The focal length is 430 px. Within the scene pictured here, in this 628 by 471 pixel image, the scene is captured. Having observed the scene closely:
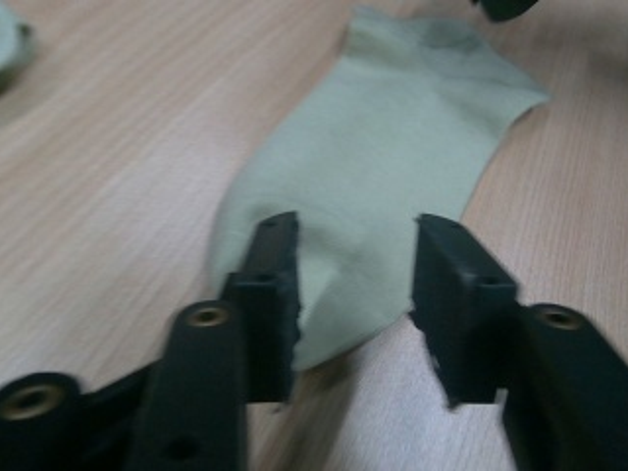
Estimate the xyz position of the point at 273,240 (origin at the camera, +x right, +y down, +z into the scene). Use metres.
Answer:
(-0.008, 0.001, 0.089)

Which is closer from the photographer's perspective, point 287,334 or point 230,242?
point 287,334

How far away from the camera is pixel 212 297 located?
0.125 m

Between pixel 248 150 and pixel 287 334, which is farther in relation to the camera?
pixel 248 150

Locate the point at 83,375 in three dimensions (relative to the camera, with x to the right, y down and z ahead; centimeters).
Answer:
(-5.9, 3.6, 10.9)

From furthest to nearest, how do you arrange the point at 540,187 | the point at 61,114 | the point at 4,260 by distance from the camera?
1. the point at 540,187
2. the point at 61,114
3. the point at 4,260

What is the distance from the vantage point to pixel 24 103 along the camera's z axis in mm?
152

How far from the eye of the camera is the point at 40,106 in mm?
153

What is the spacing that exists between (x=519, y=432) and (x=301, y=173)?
10.0 centimetres

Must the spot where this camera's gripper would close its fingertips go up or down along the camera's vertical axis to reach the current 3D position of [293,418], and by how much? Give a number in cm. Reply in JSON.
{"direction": "down", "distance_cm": 4.1}

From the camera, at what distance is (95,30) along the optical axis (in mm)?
179

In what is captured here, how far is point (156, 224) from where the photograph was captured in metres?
0.136

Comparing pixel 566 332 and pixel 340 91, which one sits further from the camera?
pixel 340 91

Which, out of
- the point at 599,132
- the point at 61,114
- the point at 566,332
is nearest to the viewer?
the point at 566,332

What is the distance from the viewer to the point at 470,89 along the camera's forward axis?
7.14 inches

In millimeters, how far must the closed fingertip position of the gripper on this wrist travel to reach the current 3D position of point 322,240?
22

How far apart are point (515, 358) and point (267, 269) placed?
0.145 feet

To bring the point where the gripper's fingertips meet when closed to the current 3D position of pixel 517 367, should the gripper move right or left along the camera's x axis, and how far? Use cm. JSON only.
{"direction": "right", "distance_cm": 2.2}

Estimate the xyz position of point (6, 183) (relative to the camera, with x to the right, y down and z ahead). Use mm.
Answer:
(-97, -16, 135)

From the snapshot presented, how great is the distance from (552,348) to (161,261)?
10.6 centimetres

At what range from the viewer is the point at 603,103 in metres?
0.212

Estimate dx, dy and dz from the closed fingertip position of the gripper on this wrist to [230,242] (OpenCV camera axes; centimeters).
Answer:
(-3.5, -0.6, 1.1)

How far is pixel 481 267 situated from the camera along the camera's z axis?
0.075 m

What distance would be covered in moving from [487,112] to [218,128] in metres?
0.109

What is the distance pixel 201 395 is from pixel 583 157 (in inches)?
7.74

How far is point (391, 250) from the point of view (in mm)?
138

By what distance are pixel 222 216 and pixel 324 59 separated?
0.330 ft
